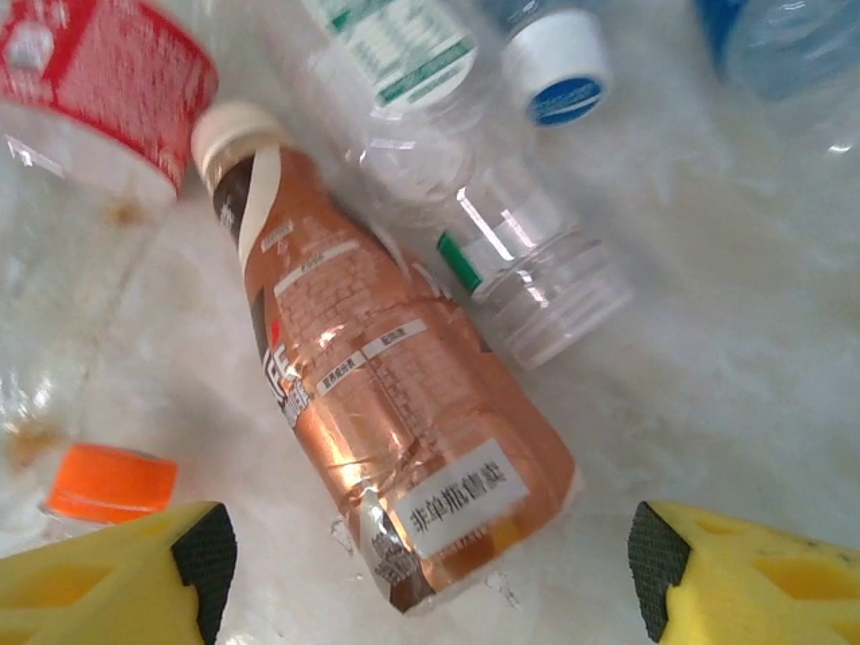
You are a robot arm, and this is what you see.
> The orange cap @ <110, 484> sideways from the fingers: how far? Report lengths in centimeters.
Roughly 8.6 cm to the left for the orange cap @ <110, 484>.
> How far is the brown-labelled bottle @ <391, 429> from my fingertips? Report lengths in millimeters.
28 mm away.
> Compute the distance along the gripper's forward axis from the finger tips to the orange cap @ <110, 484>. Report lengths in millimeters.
39 mm in the pointing direction.
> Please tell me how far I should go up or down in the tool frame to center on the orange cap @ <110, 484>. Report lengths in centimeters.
For the arm to point straight at the orange cap @ <110, 484>, its up/down shift in the end effector's frame is 2.6 cm down.
